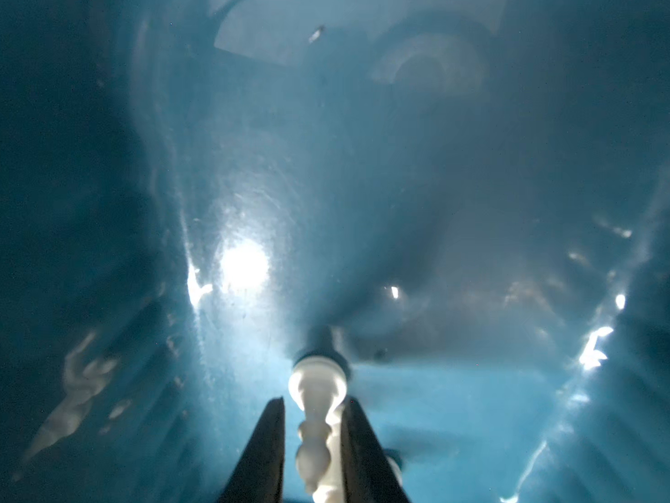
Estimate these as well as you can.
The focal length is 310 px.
closest between point column 407, row 362 and point column 264, row 53	point column 264, row 53
3D dist point column 264, row 53 to point column 24, row 47	4 centimeters
point column 458, row 227 depth from viewpoint	9 centimeters
depth diff point column 549, row 405 - point column 609, row 74	4 centimeters
closer: point column 24, row 47 or point column 520, row 427	point column 24, row 47
3D distance between point column 520, row 427 and point column 407, row 362	5 centimeters
